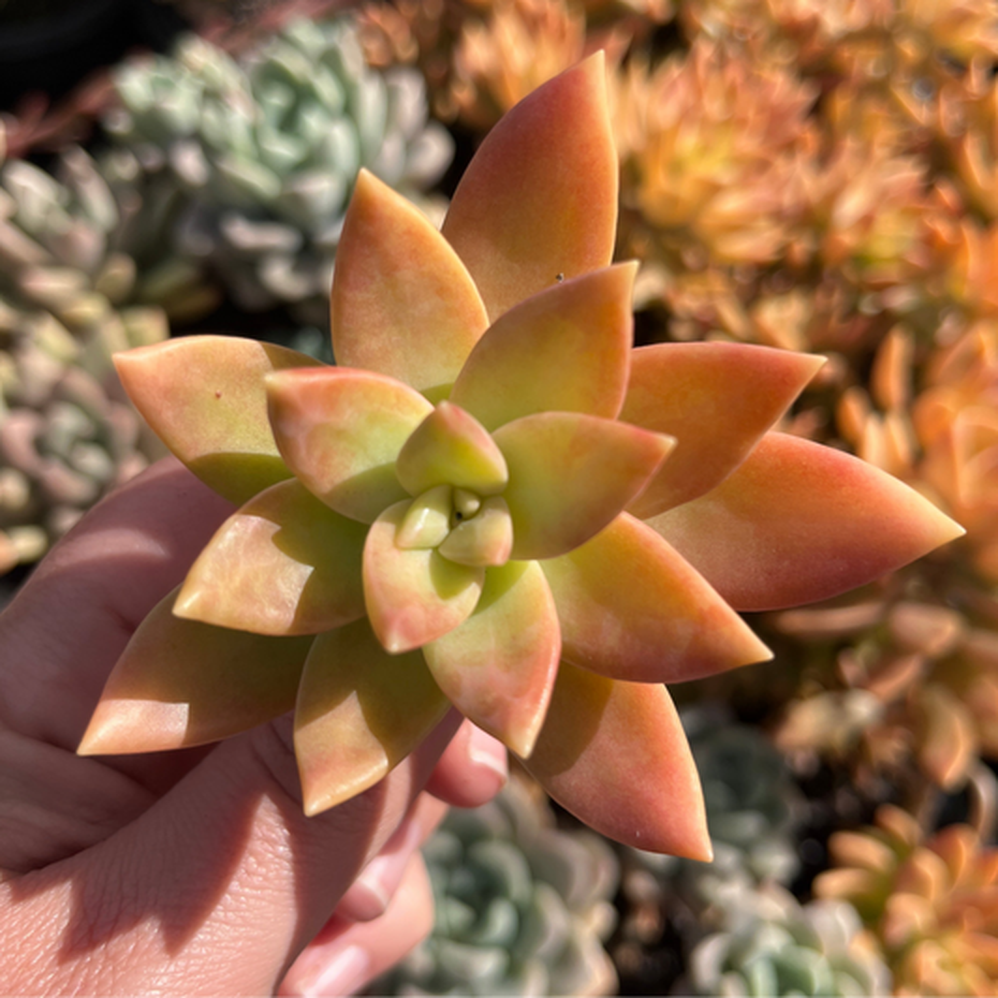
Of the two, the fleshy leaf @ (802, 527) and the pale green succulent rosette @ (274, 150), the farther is the pale green succulent rosette.
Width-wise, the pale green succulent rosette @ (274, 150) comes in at 8.3 cm.
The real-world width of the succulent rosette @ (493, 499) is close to 9.5 cm.
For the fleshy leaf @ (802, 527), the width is 2.1 cm.
